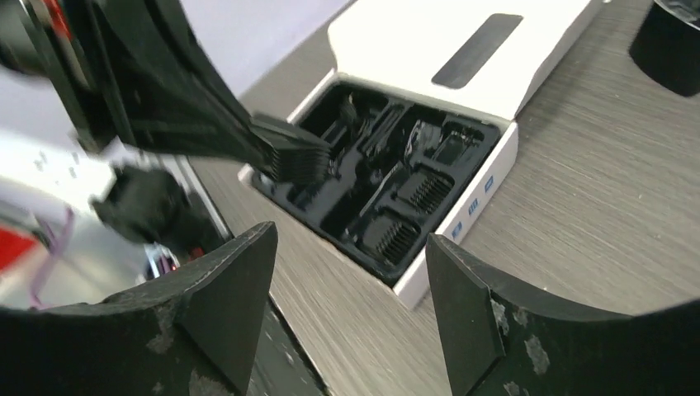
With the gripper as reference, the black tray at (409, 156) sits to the right.
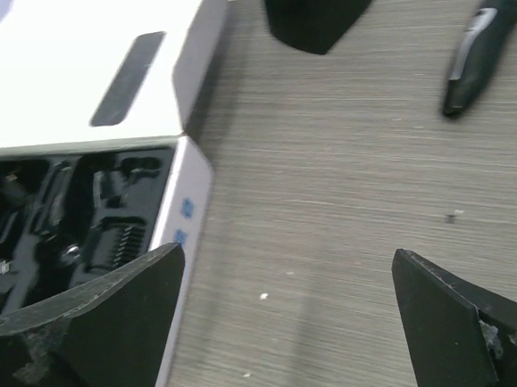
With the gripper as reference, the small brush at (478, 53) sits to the right.
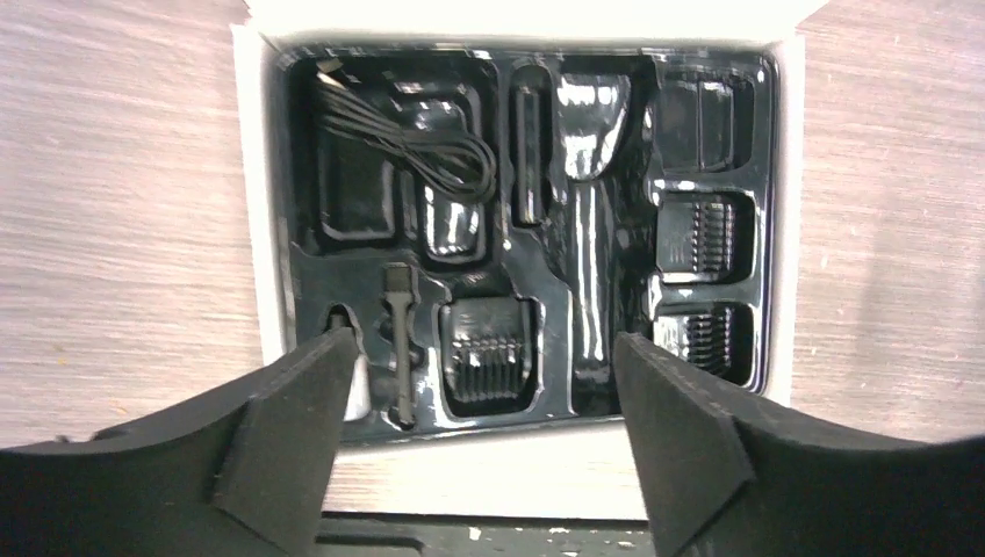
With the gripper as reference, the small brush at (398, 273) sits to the left.
